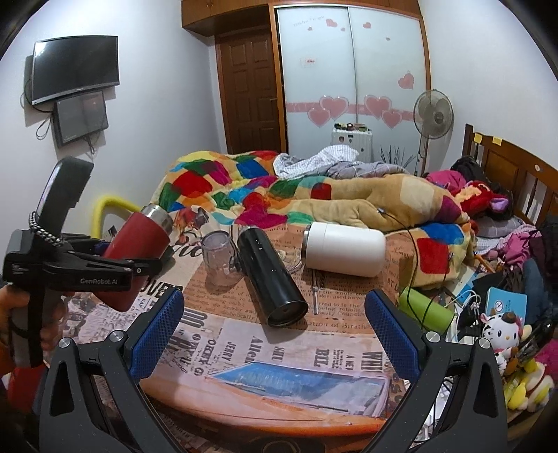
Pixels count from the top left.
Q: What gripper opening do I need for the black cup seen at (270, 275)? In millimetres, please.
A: Best guess: 58 millimetres.
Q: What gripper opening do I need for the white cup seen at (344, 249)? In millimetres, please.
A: Best guess: 81 millimetres.
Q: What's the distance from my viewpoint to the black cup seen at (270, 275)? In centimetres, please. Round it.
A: Maybe 31 centimetres.
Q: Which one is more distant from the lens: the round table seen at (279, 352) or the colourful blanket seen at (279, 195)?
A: The colourful blanket lies farther out.
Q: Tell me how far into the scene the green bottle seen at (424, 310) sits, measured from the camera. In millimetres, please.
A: The depth is 393 millimetres.
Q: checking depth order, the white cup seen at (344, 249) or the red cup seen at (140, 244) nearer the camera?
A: Should be the red cup.
